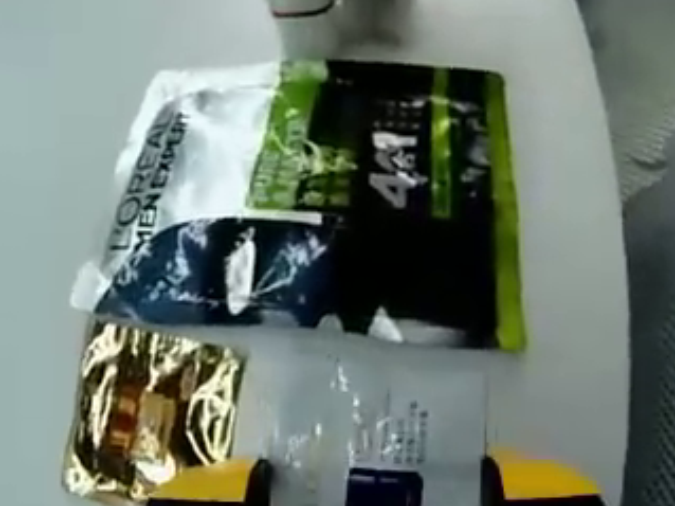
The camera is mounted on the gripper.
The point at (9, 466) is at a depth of 13 centimetres.
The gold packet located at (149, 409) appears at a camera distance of 13 centimetres.
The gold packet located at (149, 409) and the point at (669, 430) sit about 18 centimetres from each other.
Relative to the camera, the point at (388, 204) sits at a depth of 15 centimetres.
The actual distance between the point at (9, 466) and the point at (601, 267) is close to 24 centimetres.
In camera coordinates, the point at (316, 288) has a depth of 14 centimetres.
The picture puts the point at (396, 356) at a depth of 13 centimetres.
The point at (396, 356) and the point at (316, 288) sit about 3 centimetres from each other.
